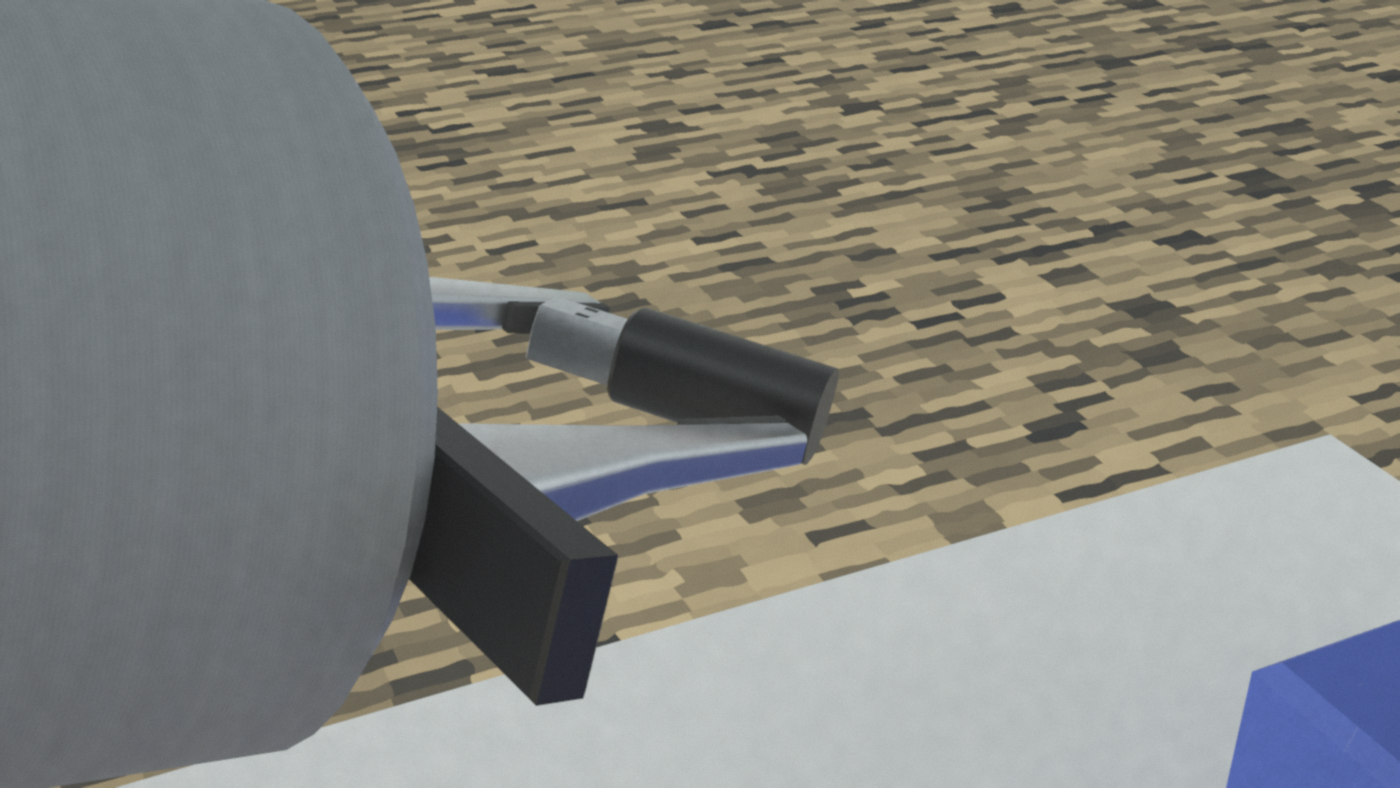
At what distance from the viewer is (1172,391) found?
2.461 metres

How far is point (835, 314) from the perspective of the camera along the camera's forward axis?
8.683 ft

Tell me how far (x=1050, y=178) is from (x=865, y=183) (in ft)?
1.092

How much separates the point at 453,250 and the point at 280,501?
2.705 meters

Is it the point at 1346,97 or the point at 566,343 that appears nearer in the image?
the point at 566,343

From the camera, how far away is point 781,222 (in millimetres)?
2926

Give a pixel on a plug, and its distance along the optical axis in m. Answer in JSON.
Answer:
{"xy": [683, 367], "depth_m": 0.219}

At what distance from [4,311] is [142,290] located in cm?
1.1

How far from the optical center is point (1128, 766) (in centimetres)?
55.0

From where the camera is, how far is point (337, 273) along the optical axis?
0.498 ft

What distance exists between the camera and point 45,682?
0.472 feet

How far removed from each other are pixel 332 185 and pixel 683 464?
55 mm

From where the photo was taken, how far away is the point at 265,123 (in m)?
0.154

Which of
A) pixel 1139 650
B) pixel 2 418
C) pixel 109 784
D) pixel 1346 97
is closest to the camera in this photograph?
pixel 2 418

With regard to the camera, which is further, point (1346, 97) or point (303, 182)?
point (1346, 97)

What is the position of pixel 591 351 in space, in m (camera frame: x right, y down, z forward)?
(-0.014, -0.005, 0.224)

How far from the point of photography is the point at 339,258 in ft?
0.499

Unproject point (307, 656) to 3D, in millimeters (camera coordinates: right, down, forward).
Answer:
(-36, 24, 159)
